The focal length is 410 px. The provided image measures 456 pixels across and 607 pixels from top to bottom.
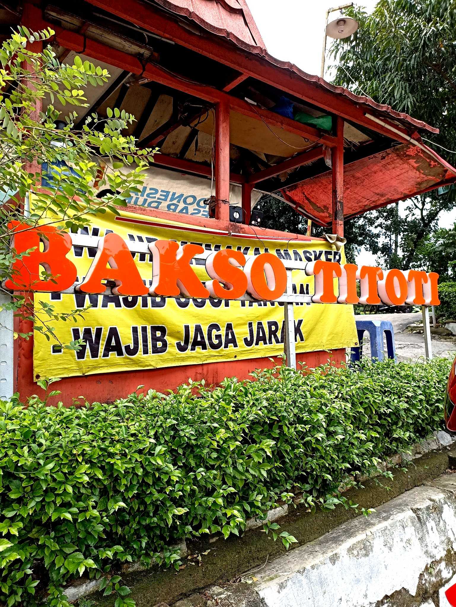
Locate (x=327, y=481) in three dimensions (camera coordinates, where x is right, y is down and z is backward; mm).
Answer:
(651, 1159, -2691)

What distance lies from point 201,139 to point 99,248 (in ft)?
14.9

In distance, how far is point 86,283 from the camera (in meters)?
2.79

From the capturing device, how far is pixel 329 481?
106 inches

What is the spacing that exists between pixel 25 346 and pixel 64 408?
3.60 feet

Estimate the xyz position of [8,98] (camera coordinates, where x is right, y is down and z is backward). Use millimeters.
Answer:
(-904, -841, -1696)

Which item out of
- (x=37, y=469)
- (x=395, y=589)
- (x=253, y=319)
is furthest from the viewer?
(x=253, y=319)

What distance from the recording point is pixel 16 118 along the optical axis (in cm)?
279

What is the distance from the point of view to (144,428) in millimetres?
2160

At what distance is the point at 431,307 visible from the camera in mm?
13164

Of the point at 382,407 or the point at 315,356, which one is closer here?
the point at 382,407

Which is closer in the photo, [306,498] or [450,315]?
[306,498]

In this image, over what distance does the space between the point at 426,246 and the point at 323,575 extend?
16102 mm

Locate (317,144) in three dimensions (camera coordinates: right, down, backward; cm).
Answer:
(131, -234, -606)

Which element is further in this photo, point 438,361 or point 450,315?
point 450,315

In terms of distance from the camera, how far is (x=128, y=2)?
329 cm

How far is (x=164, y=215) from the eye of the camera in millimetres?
4102

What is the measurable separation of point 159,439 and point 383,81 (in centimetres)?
1282

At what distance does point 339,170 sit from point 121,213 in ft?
11.0

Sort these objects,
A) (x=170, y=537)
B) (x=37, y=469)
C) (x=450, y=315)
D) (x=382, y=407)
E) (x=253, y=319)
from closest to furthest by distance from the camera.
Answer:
(x=37, y=469) → (x=170, y=537) → (x=382, y=407) → (x=253, y=319) → (x=450, y=315)

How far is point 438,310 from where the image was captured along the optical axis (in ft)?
45.8

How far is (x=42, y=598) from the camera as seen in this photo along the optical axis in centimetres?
162

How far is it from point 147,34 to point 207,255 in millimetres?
2077
